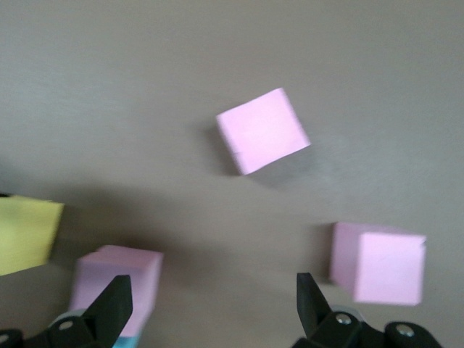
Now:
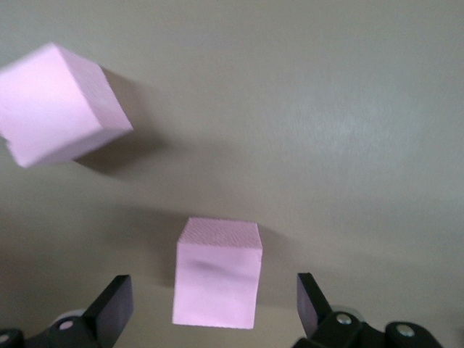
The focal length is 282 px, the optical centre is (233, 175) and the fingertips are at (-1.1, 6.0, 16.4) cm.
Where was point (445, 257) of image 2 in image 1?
out of view
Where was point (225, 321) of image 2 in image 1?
[396, 298]
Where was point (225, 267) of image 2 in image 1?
[396, 253]
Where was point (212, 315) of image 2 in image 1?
[387, 293]
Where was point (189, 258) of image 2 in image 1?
[370, 246]
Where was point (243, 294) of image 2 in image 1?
[409, 275]
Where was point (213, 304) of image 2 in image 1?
[387, 284]
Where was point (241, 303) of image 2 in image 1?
[408, 283]
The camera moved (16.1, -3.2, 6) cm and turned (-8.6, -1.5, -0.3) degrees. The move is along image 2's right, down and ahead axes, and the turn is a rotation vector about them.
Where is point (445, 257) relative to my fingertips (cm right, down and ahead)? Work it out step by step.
Same point in image 1: out of view, so can't triangulate
Depth ≈ 25.4 cm
Right of the camera ≈ 19.4 cm
Down from the camera ≈ 7.5 cm
Offset = (right, down, depth) - fingertips = (19.4, 7.5, 25.4) - (-1.1, 6.0, 16.4) = (20.5, 1.5, 9.0) cm
If I closed now, would that point be between the fingertips? no
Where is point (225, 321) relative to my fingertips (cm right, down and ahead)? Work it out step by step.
Same point in image 1: (396, 298)
Lens distortion: small
Without the rotation = (396, 298) rotated by (8.6, 1.5, 0.3) degrees = (397, 253)
Disparity in x = 397 - 225 = 172 px
Pixels from centre = 397 - 233 = 164 px
Depth = (focal length * move right - pixels from centre * move ahead) / disparity = (282 * 16.1 - 164 * 6) / 172 = (4540.2 - 984) / 172 = 3556.2 / 172 = 20.7 cm
Right of the camera ≈ -0.6 cm
Down from the camera ≈ 10.9 cm
Offset = (right, down, depth) - fingertips = (-0.6, 10.9, 20.7) - (-1.1, 6.0, 16.4) = (0.5, 4.9, 4.3) cm
If I closed now, would that point be between the fingertips? no
